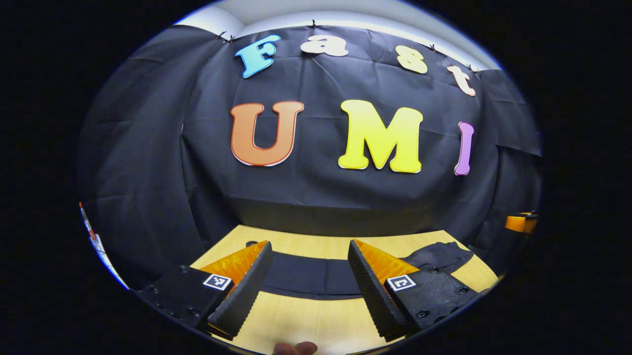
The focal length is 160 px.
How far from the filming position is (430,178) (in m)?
0.548

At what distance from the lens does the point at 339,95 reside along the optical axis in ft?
1.709

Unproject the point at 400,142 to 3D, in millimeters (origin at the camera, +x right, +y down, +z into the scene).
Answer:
(328, -163, 528)

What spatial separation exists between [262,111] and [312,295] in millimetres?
756

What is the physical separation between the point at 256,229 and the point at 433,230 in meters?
0.904

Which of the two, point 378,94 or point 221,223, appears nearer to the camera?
point 378,94

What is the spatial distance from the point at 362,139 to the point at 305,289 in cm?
57.8

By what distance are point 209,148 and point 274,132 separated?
325 millimetres

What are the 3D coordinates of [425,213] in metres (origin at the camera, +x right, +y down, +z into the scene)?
(0.520, 0.178, 0.600)

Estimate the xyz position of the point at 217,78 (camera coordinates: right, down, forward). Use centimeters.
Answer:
(-50.9, -59.8, 53.2)

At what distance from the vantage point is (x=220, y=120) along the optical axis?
0.590 meters

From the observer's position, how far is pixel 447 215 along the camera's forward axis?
0.600 metres

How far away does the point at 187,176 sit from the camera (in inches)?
23.40

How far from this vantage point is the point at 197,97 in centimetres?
52.6

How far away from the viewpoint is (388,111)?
20.01 inches

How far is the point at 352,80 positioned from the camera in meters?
0.503

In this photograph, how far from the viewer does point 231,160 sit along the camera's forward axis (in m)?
0.615

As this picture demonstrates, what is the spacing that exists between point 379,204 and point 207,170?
77.9cm

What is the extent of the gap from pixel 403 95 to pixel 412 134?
0.192 metres
